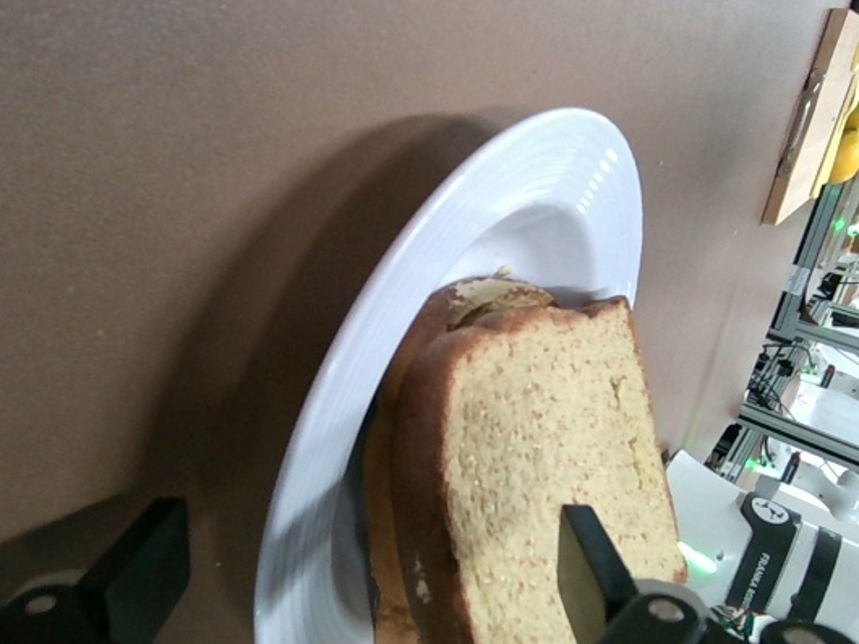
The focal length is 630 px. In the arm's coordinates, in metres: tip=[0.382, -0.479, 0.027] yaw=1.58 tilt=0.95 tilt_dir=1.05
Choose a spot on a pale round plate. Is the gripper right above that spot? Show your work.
Pale round plate: pixel (543, 205)
Going straight down, the gripper lands at: (278, 473)
Error right in the image ≈ 0.096 m
Error up in the image ≈ 0.061 m
Image right, in the arm's axes = (cos(yaw), sin(yaw)) = (cos(1.58), sin(1.58)) = (-0.009, 1.000)
Image up, in the arm's axes = (-sin(yaw), cos(yaw)) = (-1.000, -0.009)
Move = error right × image right + error up × image up = 0.096 × (-0.009, 1.000) + 0.061 × (-1.000, -0.009) = (-0.062, 0.095) m
New position = tip + move = (0.382, -0.479) + (-0.062, 0.095) = (0.320, -0.384) m
Distance to move = √((-0.062)² + 0.095²) = 0.113 m
Lined up (within 0.02 m)? 0.113 ≥ 0.02, so no
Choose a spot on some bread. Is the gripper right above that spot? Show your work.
Bread: pixel (525, 419)
Going straight down, the gripper lands at: (278, 473)
Error right in the image ≈ 0.053 m
Error up in the image ≈ 0.012 m
Image right, in the arm's axes = (cos(yaw), sin(yaw)) = (cos(1.58), sin(1.58)) = (-0.009, 1.000)
Image up, in the arm's axes = (-sin(yaw), cos(yaw)) = (-1.000, -0.009)
Move = error right × image right + error up × image up = 0.053 × (-0.009, 1.000) + 0.012 × (-1.000, -0.009) = (-0.012, 0.053) m
New position = tip + move = (0.382, -0.479) + (-0.012, 0.053) = (0.370, -0.426) m
Distance to move = √((-0.012)² + 0.053²) = 0.054 m
Lined up (within 0.02 m)? 0.054 ≥ 0.02, so no
